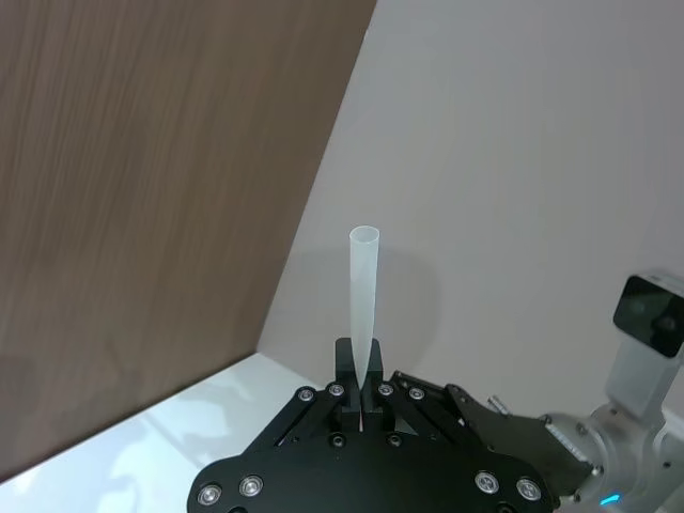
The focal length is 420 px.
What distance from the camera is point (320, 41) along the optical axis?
0.516m

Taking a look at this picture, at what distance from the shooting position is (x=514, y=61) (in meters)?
0.521

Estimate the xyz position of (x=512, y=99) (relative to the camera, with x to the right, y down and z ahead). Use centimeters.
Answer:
(21.7, -20.1, 52.9)

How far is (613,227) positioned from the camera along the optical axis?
502mm

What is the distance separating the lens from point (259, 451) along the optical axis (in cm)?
12.8

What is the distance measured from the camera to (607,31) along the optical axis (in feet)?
1.556

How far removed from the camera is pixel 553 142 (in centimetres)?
51.7

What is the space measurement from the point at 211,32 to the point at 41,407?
1.217 feet

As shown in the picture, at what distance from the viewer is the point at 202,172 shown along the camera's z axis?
43.9 cm

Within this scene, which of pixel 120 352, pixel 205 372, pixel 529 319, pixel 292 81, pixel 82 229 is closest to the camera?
pixel 82 229

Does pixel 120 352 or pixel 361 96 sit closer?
pixel 120 352

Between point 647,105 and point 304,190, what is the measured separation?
18.06 inches

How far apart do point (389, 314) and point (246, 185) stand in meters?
0.294

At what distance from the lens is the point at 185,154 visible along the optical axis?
40.5cm

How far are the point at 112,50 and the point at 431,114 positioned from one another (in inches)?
15.87

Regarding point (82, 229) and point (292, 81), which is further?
point (292, 81)

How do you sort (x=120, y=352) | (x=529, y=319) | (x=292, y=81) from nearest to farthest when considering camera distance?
(x=120, y=352) < (x=292, y=81) < (x=529, y=319)

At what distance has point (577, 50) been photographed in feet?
1.610

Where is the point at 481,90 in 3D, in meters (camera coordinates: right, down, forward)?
(0.182, -0.218, 0.543)

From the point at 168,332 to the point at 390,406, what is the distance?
1.421 feet

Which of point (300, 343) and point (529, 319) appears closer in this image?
point (529, 319)

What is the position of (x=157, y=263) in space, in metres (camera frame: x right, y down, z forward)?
(-0.193, 0.005, 0.441)

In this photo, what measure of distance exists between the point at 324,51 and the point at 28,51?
35.9 centimetres
